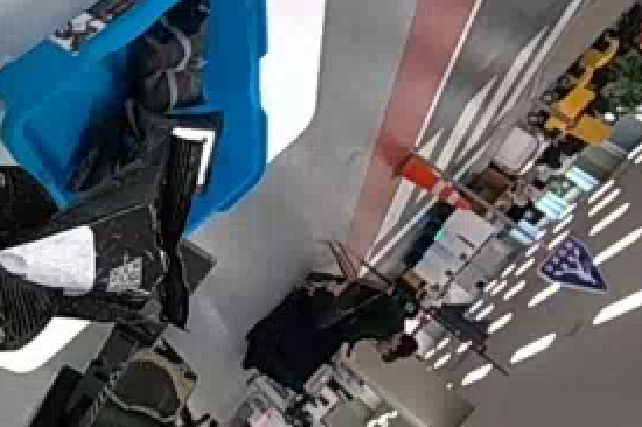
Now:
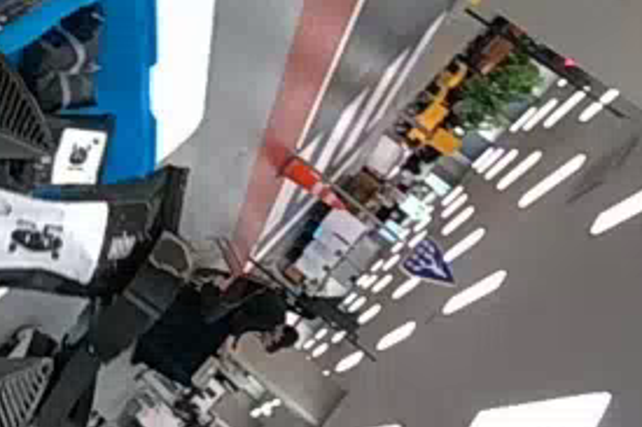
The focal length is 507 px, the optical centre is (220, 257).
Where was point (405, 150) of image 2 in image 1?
[540, 142]
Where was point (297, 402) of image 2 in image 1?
[417, 416]
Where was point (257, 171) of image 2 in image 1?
[372, 171]
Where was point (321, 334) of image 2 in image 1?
[443, 344]
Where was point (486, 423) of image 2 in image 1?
out of view
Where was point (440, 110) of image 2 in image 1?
[585, 95]
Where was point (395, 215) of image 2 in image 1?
[529, 215]
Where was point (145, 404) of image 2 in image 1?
[257, 409]
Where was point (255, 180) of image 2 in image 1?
[369, 181]
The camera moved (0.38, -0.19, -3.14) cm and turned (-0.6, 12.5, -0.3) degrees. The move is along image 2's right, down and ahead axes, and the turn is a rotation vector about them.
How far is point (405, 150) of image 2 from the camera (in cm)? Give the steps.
Match in image 1: (540, 142)
Lens distortion: small
Without the rotation = (540, 142) rotated by (0.6, -12.5, 0.3) degrees = (403, 150)
Disparity in x = 403 - 405 = -2 px, too small to triangulate
Depth ~ 961.6 cm
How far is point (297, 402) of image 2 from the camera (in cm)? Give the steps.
Match in image 1: (417, 416)
Lens distortion: small
Without the rotation = (417, 416) rotated by (0.6, -12.5, 0.3) degrees = (297, 402)
Disparity in x = 297 - 297 = 0 px, too small to triangulate
Depth ~ 756.7 cm
